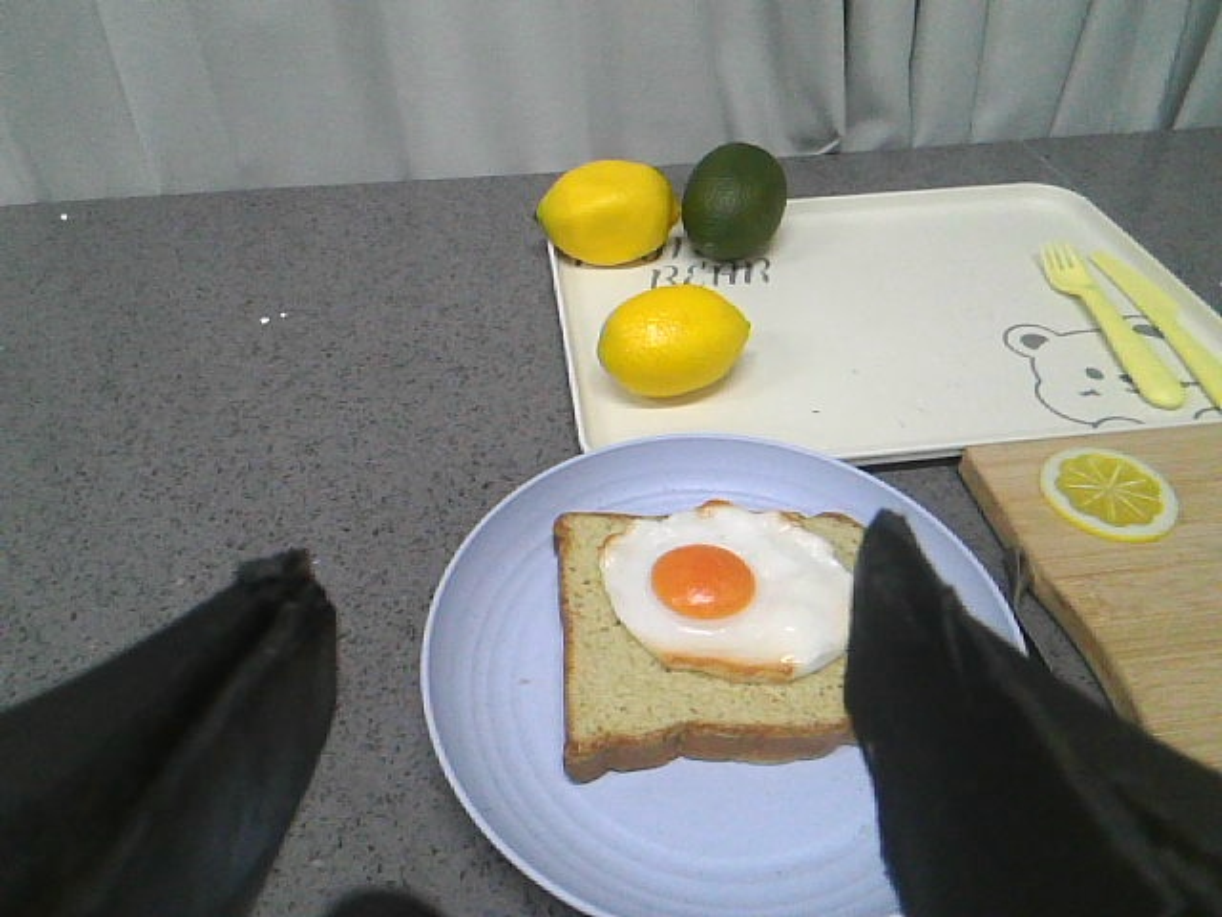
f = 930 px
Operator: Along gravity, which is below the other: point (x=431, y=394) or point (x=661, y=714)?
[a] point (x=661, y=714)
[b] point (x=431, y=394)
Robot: [b]
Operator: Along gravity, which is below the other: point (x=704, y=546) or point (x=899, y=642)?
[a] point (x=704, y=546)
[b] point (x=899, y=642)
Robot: [a]
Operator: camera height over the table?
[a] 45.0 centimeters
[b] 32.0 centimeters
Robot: [b]
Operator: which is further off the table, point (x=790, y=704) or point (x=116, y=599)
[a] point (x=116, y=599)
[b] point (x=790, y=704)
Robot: [b]
